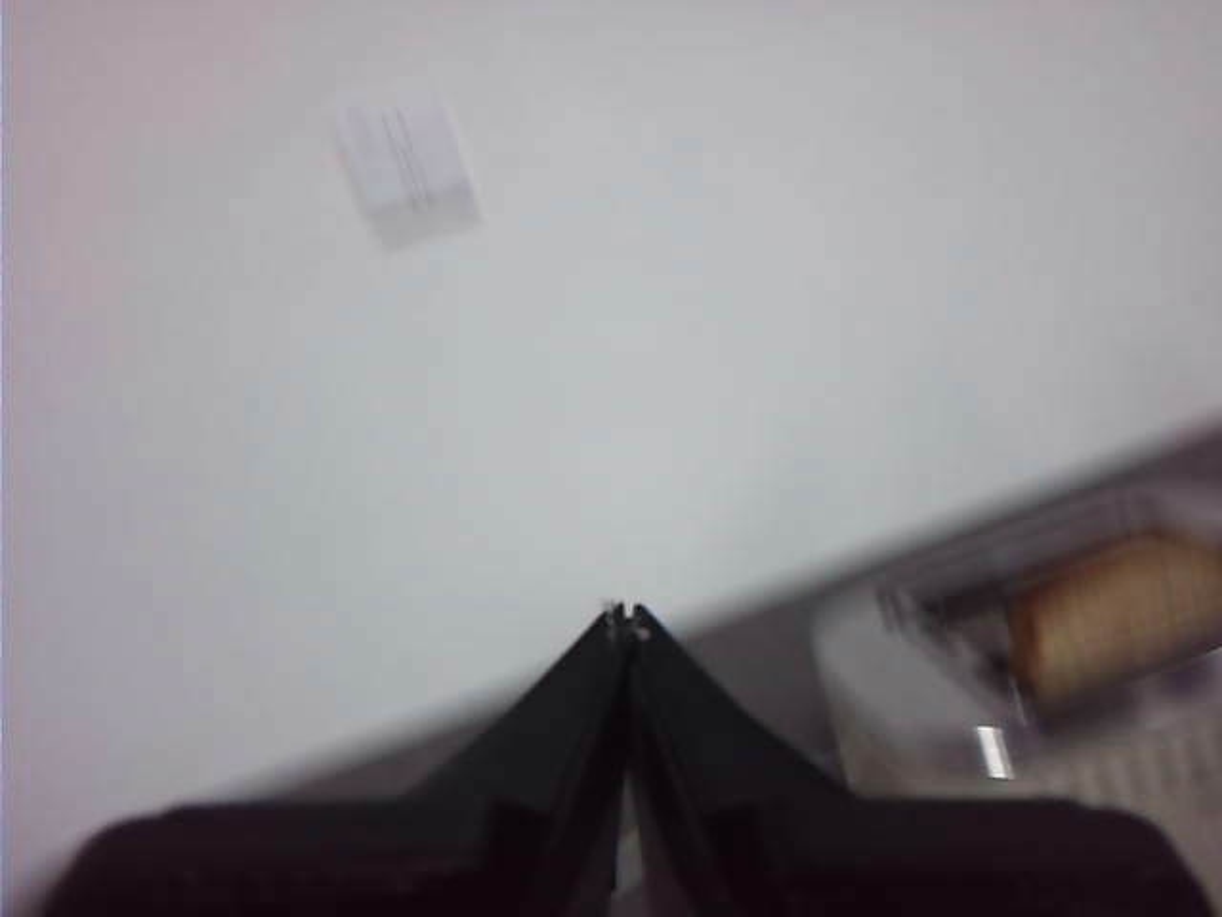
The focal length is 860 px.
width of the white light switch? About 9.5 centimeters.
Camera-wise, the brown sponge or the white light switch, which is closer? The brown sponge.
